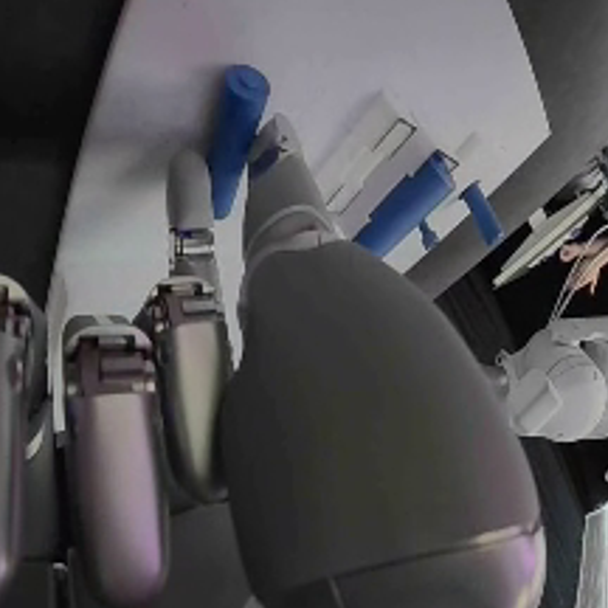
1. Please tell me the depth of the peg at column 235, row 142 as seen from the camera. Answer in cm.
I'd say 11.6 cm.
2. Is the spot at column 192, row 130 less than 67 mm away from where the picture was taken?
no
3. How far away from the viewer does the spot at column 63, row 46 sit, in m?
It's about 0.077 m away.
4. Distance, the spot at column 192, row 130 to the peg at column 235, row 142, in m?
~0.016 m
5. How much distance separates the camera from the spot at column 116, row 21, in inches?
The depth is 3.1 in.
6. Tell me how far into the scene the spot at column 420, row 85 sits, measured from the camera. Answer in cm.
That's 16.4 cm.
